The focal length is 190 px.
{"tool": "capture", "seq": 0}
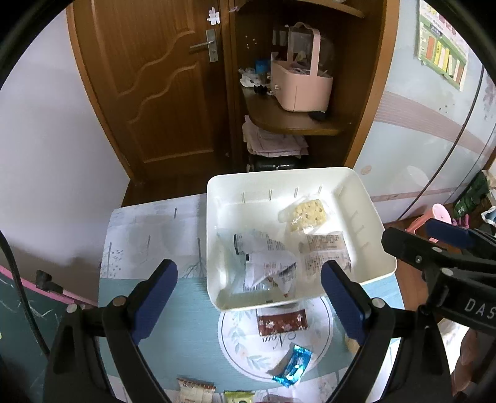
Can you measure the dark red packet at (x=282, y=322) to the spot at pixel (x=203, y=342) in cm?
14.1
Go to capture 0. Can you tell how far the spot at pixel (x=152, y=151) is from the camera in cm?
116.2
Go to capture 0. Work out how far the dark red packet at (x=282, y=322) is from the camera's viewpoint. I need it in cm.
27.2
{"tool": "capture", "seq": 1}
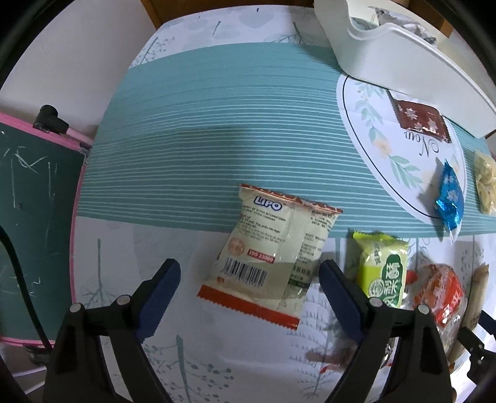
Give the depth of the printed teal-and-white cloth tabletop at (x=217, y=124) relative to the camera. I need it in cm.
14.6
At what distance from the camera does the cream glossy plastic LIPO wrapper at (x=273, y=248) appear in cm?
11.2
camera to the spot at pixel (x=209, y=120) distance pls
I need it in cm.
14.7
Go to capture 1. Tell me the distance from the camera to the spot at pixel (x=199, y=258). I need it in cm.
12.8
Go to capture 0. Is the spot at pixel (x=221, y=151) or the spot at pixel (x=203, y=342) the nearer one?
spot at pixel (x=203, y=342)
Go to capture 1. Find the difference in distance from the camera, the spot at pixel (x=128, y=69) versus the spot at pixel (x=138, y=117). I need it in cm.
2.8
